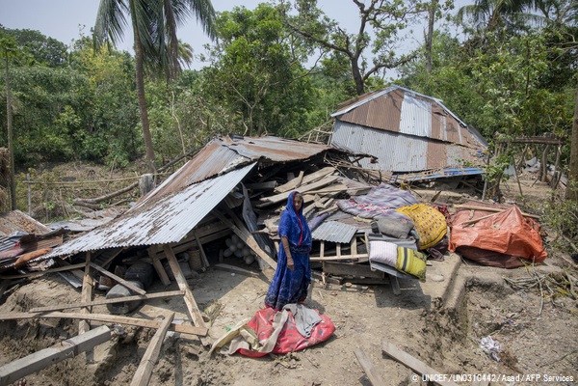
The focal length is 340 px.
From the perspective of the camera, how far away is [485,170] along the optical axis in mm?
9062

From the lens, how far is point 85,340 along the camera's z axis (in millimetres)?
3826

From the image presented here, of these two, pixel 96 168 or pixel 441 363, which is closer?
pixel 441 363

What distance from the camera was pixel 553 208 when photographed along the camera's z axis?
7.28 metres

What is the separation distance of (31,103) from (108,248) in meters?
16.6

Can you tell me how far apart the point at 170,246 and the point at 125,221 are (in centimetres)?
171

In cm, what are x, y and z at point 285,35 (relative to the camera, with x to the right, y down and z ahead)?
(-17, -800, 1750)

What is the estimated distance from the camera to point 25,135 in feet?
58.8

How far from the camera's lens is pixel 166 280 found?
564 centimetres

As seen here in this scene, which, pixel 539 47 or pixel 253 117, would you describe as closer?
pixel 539 47

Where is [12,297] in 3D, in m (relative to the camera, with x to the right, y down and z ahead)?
(-4.64, 1.75, 5.77)

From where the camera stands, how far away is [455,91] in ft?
59.0

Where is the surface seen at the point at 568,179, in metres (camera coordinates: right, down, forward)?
(6.01, -0.28, 7.40)

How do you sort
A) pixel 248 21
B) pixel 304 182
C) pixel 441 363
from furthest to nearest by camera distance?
pixel 248 21
pixel 304 182
pixel 441 363

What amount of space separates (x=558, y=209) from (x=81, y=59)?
30.2m

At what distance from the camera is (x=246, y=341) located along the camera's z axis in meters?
4.01

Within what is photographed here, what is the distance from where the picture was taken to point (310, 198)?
7.14 m

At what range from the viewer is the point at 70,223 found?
829 cm

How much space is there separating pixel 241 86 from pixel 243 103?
1199 mm

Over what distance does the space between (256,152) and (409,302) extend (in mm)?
4377

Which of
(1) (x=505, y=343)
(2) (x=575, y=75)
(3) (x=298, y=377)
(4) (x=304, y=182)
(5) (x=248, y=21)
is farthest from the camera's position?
(5) (x=248, y=21)

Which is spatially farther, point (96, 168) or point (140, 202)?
point (96, 168)

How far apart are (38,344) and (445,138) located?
14154 millimetres
